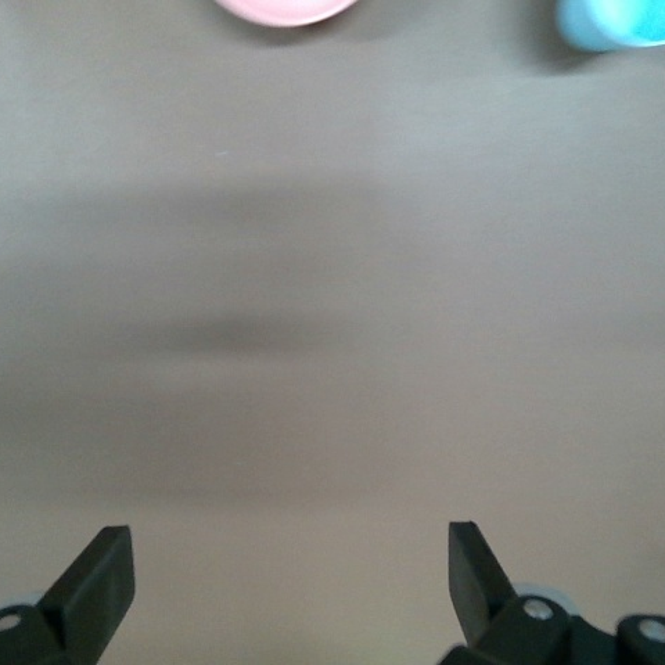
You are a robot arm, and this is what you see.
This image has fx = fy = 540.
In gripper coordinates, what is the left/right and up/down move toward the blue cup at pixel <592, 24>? 6.9 in right; 9.1 in up.
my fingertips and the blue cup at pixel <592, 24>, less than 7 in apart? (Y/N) N.
